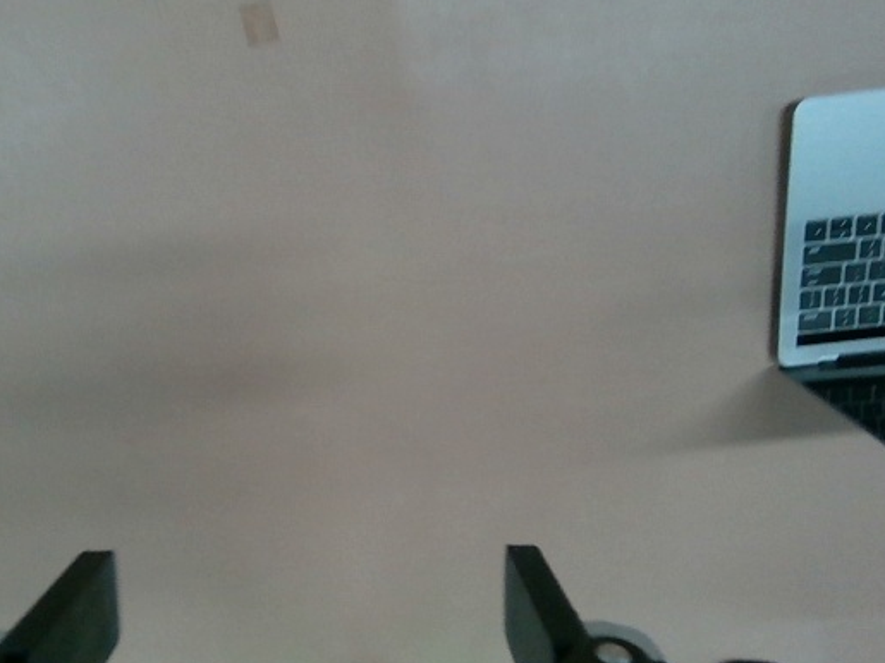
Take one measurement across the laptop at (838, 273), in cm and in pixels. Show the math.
Actual size ≈ 23.0 cm
Edges: (838, 95), (838, 409)
Size in the image = 409 - 95 = 314 px
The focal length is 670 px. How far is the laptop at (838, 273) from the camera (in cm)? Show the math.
Depth = focal length * actual size / size in the image = 670 * 23.0 / 314 = 49.1 cm
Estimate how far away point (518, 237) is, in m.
0.52
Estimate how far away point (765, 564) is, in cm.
60.0
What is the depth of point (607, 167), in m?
0.50
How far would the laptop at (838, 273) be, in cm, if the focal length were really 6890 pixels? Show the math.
Depth = focal length * actual size / size in the image = 6890 * 23.0 / 314 = 504.7 cm
